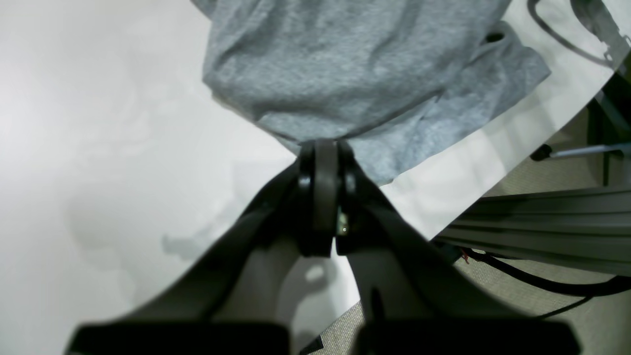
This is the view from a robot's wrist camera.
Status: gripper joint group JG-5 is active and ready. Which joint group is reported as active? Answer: JG-5
What distance separates the spot at (543, 222) from the camera? Give it in cm. Answer in JSON. Answer: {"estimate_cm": 32.3}
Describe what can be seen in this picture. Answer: A black gripper reaches over a white tabletop with a crumpled grey cloth on it, while dark cables and a ribbed grey object are visible beyond the table's edge at the right.
How far away does the shirt at (345, 64) sit from the point where this was shot? Give it in cm. Answer in JSON. Answer: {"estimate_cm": 26.9}
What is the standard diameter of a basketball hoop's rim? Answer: 18 inches (about 46 cm)
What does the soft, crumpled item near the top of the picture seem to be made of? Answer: It seems to be made of fabric.
Which is at a greater distance from the camera, the surface at (527, 115) or the surface at (22, 65)? Answer in JSON. Answer: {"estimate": "surface at (527, 115)"}
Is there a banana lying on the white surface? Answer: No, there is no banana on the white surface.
